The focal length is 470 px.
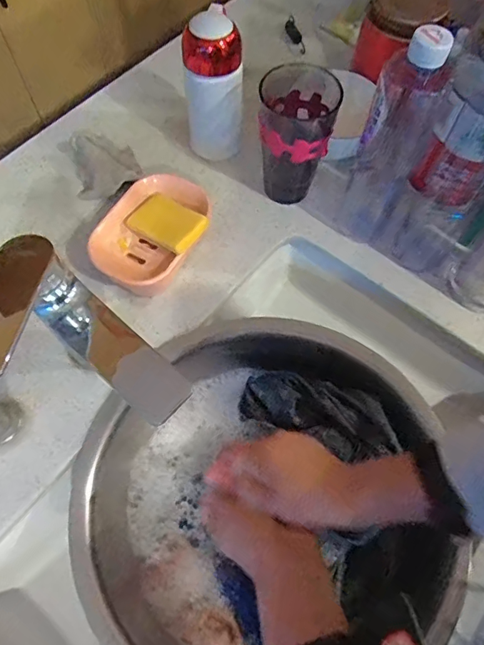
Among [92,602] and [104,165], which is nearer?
[92,602]

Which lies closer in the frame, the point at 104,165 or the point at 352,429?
the point at 352,429

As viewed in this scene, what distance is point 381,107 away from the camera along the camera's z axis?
0.415 meters

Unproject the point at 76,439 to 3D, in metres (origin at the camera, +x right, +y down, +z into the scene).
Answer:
(-0.160, 0.113, 0.450)

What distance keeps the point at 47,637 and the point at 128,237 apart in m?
0.416

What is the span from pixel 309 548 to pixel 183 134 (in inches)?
20.80

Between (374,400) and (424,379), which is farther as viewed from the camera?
(424,379)

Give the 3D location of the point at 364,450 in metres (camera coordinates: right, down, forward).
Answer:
(0.123, 0.129, 0.469)

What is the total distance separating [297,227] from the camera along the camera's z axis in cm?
56.7

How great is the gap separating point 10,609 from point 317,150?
22.27 inches

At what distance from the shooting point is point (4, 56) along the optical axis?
1370 millimetres

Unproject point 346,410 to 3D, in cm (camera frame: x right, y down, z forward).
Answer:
(10.9, 9.2, 48.6)

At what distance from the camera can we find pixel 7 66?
4.584ft

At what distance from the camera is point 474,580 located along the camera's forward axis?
0.408m

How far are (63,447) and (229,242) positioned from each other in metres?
0.288

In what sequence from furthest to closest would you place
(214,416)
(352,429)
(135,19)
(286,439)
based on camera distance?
(135,19)
(214,416)
(352,429)
(286,439)

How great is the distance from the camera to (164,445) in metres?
0.529

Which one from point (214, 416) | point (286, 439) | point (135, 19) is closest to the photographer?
point (286, 439)

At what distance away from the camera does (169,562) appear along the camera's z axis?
473 millimetres

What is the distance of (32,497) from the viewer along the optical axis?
1.395 feet

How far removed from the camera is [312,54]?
2.326ft

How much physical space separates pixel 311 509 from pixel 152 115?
1.817ft

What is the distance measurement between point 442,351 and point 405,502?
0.265 meters
